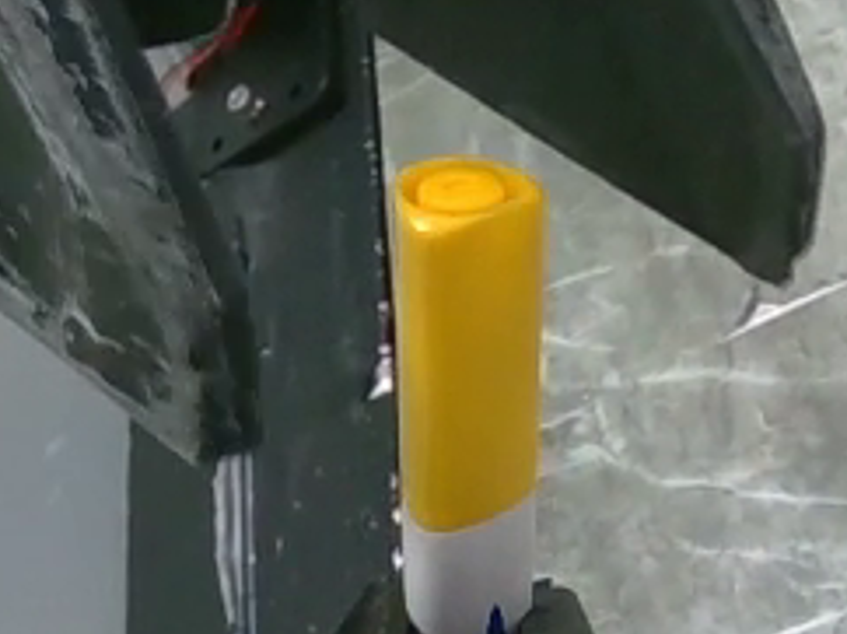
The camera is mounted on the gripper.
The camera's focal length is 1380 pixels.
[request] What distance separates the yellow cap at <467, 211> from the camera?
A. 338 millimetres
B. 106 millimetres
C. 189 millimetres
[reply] B. 106 millimetres
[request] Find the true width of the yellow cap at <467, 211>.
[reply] 12 millimetres
